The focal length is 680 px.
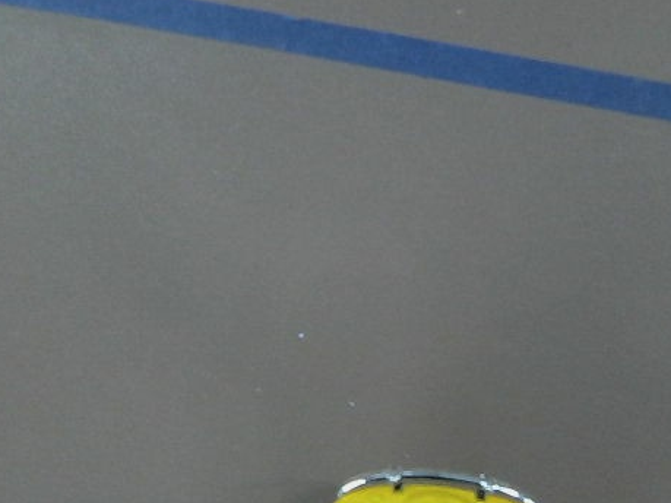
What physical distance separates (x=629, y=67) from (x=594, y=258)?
5.2 cm

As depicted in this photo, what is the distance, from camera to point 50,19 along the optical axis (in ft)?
0.63

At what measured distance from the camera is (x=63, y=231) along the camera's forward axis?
0.623ft

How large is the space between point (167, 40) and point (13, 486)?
0.421ft

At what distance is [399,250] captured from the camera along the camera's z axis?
182 mm

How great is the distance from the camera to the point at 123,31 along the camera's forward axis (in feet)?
0.62

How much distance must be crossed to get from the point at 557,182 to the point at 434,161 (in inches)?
1.31

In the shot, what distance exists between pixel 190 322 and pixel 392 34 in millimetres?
95

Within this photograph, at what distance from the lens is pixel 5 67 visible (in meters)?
0.19

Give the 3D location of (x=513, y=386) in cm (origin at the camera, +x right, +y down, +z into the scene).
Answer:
(4.8, 3.6, 17.8)

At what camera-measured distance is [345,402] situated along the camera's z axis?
18.2cm

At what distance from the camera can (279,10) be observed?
187 mm

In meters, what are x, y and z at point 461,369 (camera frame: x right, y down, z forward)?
(0.034, 0.032, 0.179)

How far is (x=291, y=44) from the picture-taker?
0.19 metres

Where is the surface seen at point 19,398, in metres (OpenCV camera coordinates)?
(-0.086, 0.040, 0.189)

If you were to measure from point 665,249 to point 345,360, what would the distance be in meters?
0.09

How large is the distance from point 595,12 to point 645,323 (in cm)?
8.4

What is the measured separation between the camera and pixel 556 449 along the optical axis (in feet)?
0.58
